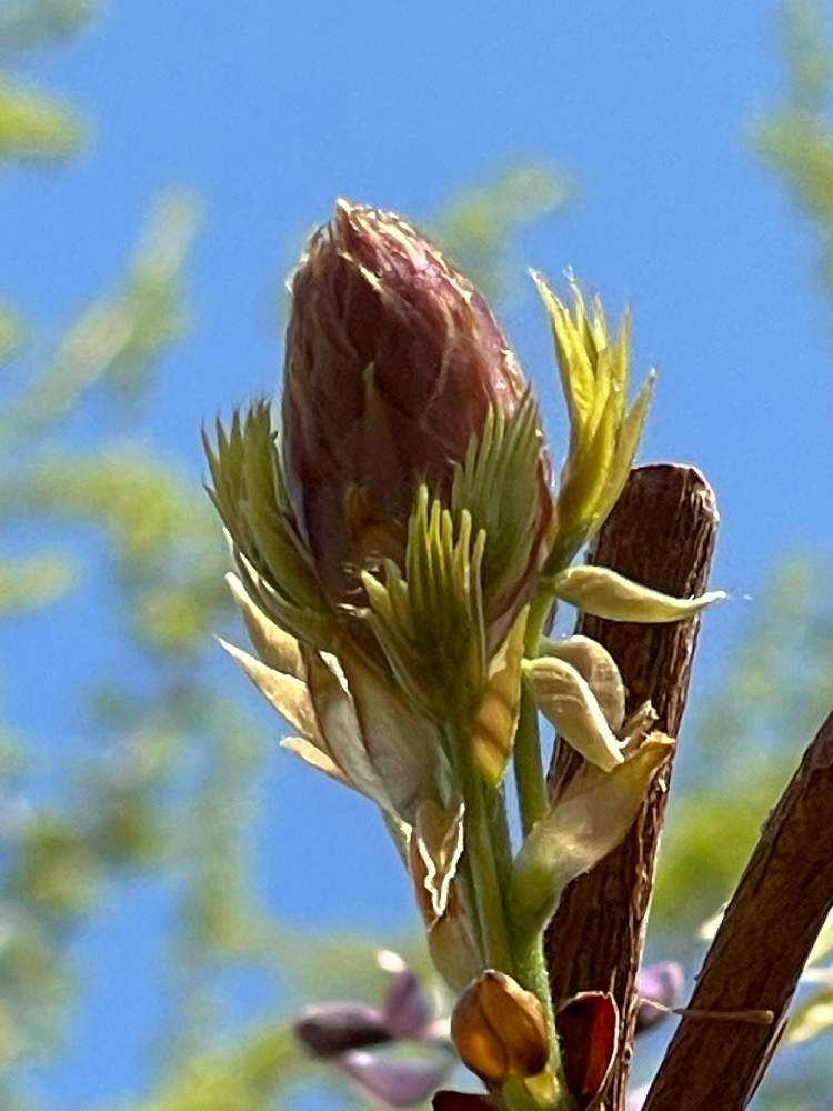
The direct distance between the green stem located at (482, 856) and the point at (568, 676) works out to 12mm.
The distance of the point at (555, 508) from the wisteria flower bud located at (382, 387) is about 13mm.
The z-distance from the camera to the green stem located at (482, 856) is 163mm.
The wisteria flower bud located at (382, 387) sits 165mm from the camera.
The distance between the lens and the point at (804, 864) is 166mm.
